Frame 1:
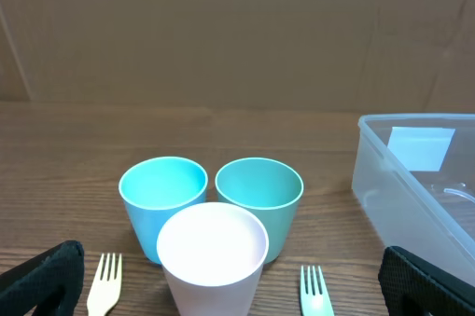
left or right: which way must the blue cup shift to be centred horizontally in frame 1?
right

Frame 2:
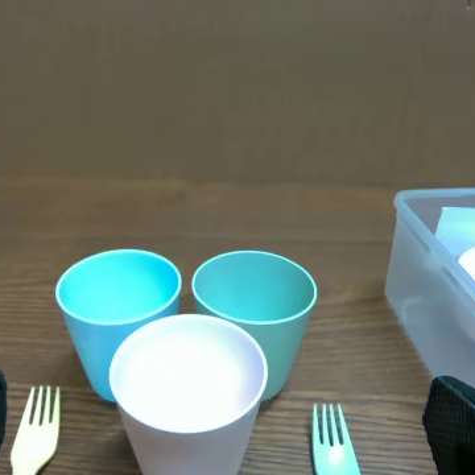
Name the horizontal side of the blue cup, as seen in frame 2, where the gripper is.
right

